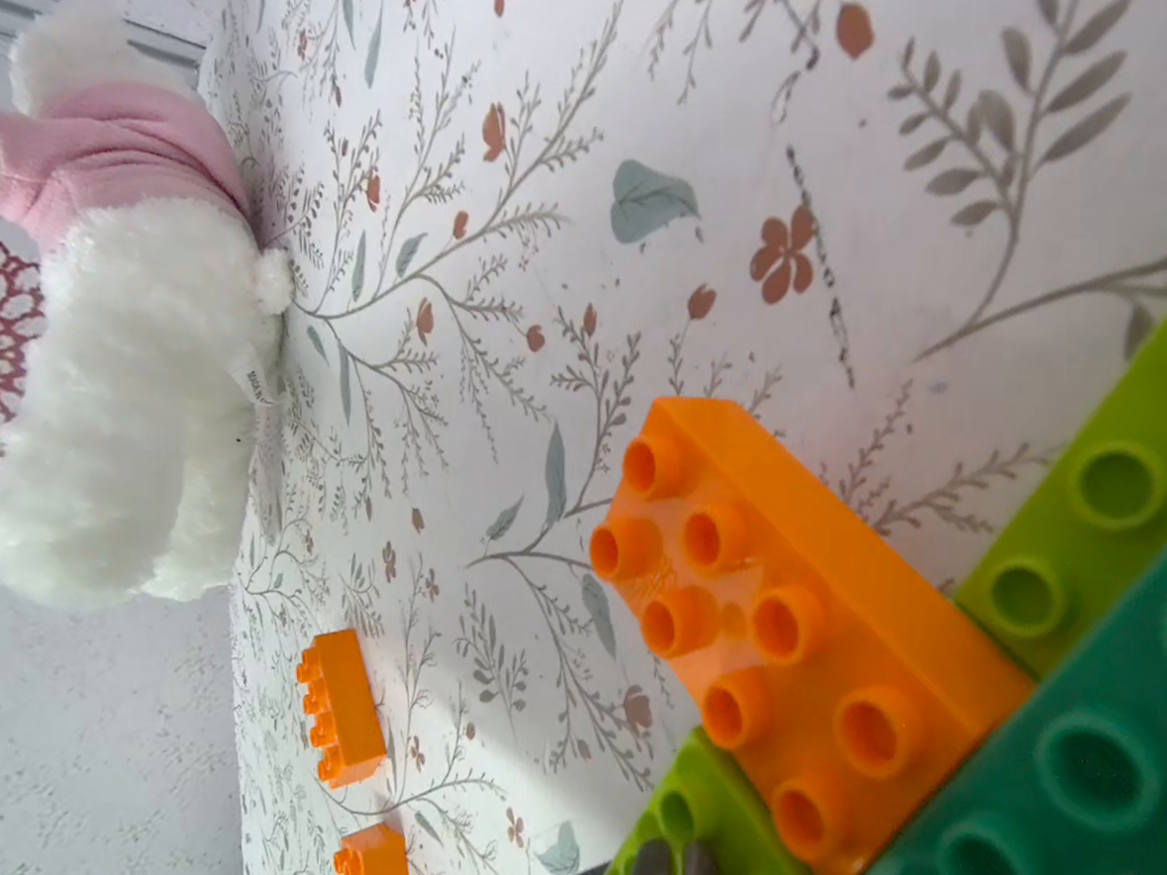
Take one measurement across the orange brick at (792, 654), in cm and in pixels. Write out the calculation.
True size ≈ 6.0 cm
Endpoints: (618, 488), (935, 790)
Apparent size = √((935 − 618)² + (790 − 488)²) = 438 px
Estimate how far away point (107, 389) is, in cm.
31.4
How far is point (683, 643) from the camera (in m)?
0.096
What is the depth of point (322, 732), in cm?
31.8
